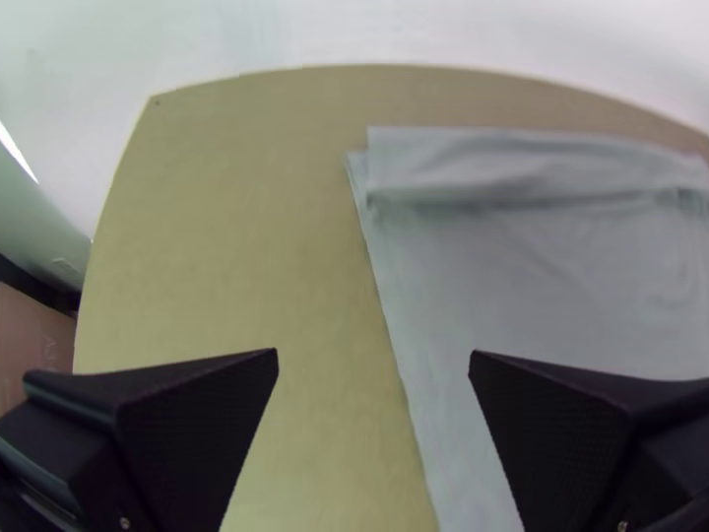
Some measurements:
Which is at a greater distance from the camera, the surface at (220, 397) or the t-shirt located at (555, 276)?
The t-shirt located at (555, 276)

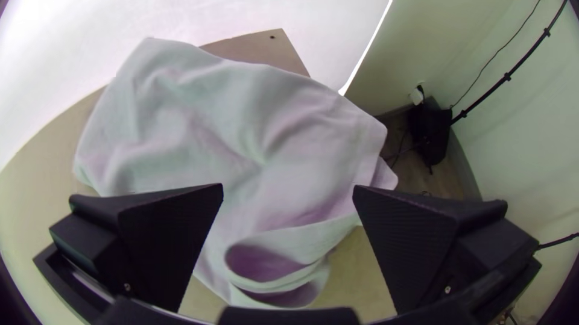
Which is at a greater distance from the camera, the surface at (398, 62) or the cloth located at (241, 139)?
The surface at (398, 62)

